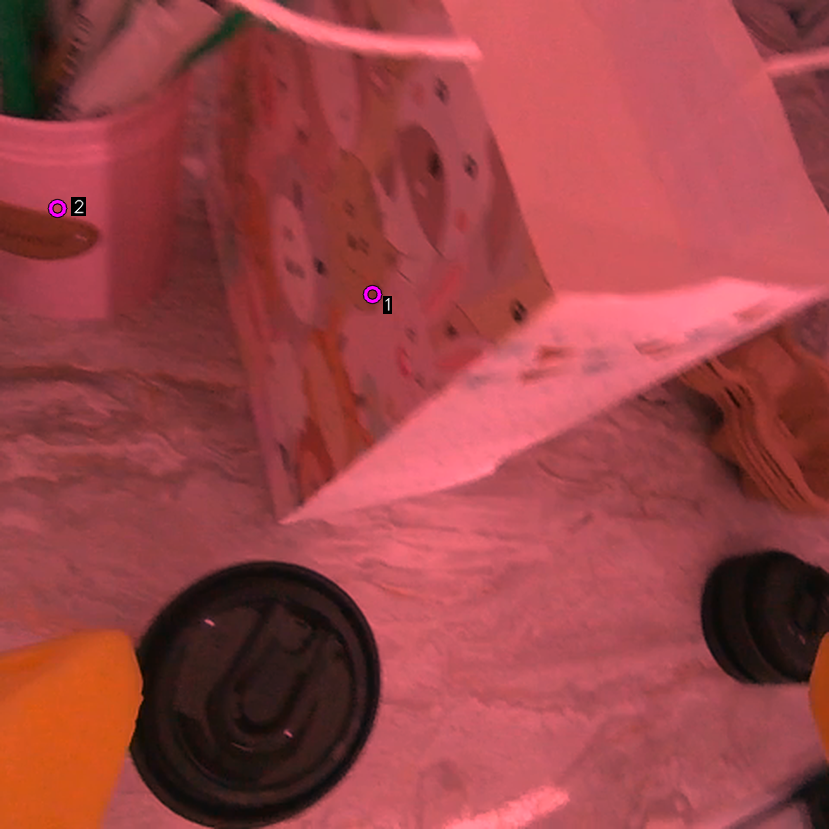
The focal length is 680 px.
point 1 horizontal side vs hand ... Left.
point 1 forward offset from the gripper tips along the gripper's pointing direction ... 5 inches.
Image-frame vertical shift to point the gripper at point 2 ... Up.
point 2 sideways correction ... 6 inches to the left.
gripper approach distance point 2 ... 8 inches.
